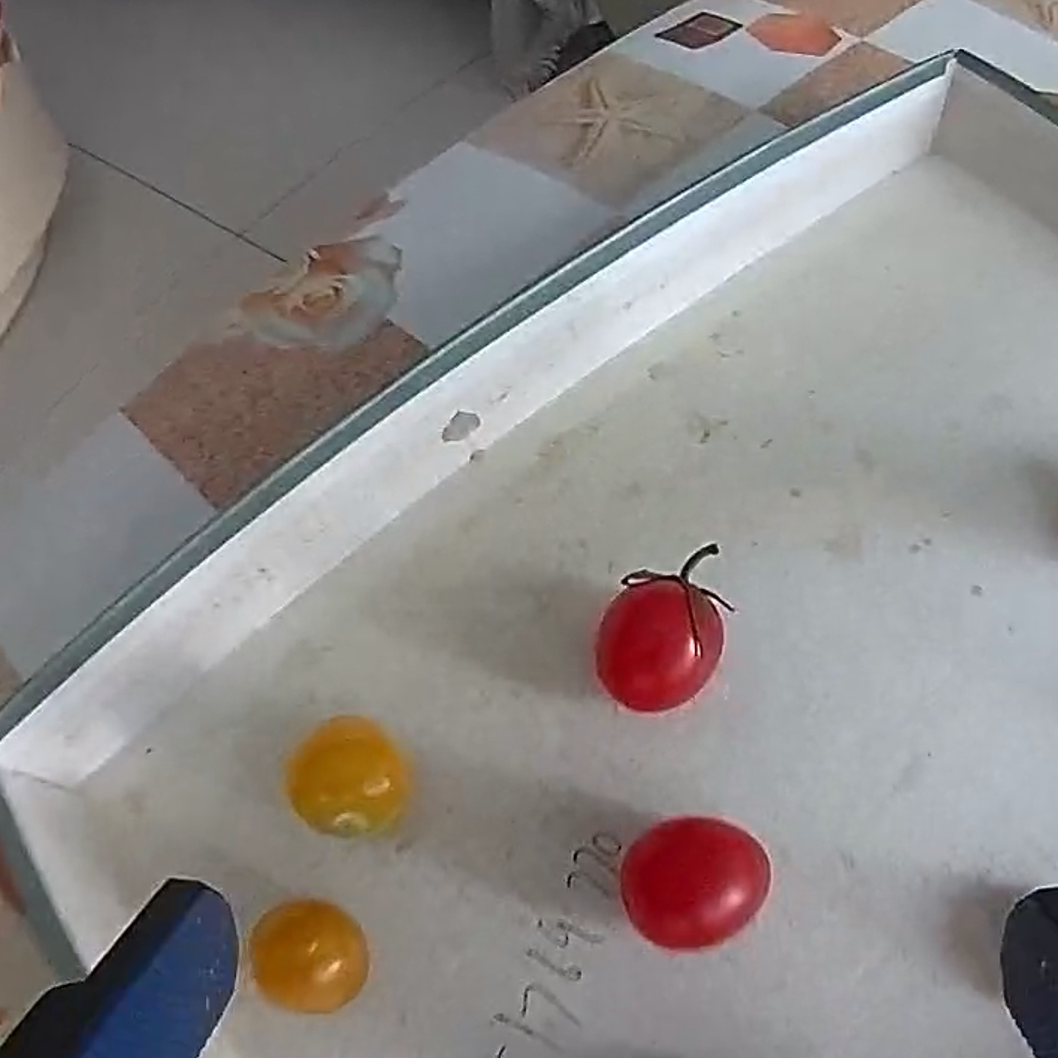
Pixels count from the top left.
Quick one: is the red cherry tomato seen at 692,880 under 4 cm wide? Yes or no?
yes
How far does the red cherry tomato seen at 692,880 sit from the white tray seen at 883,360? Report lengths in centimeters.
about 12.7 cm
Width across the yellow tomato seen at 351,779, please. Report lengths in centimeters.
about 2.1 cm
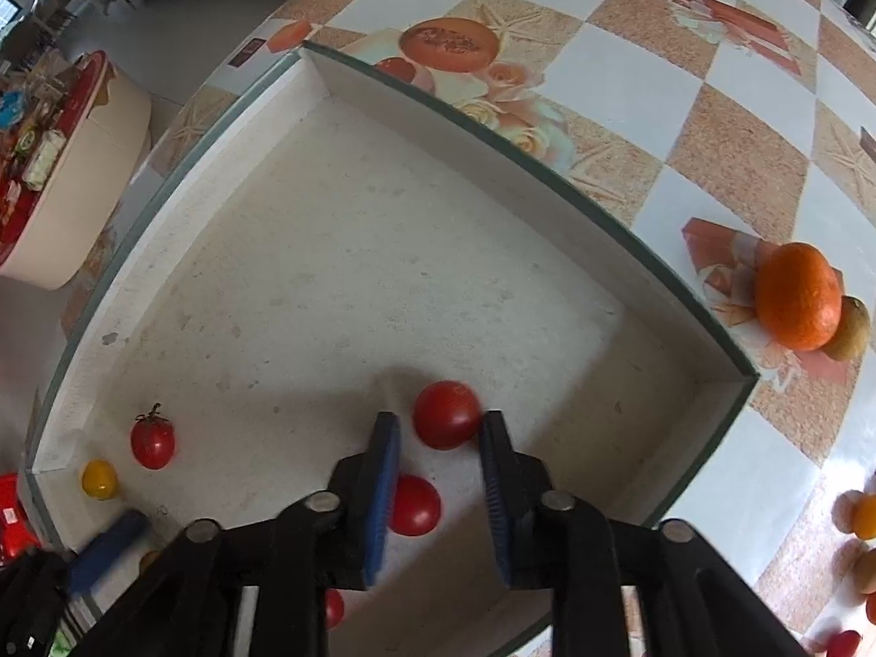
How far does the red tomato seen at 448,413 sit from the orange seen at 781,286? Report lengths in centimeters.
about 11.8 cm
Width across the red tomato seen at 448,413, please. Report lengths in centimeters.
about 2.0 cm
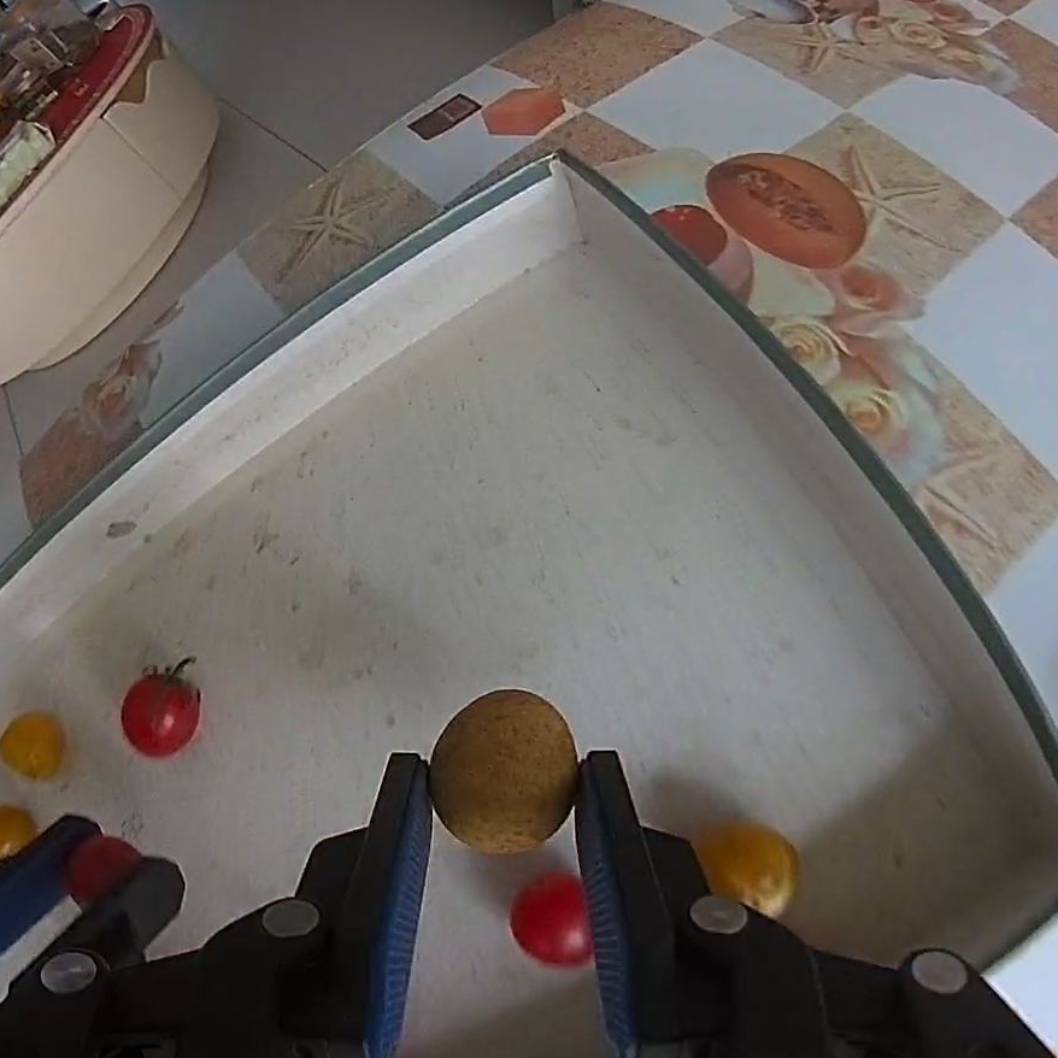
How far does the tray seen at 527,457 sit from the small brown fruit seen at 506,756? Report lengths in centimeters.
about 9.5 cm
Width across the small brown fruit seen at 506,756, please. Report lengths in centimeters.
about 2.3 cm
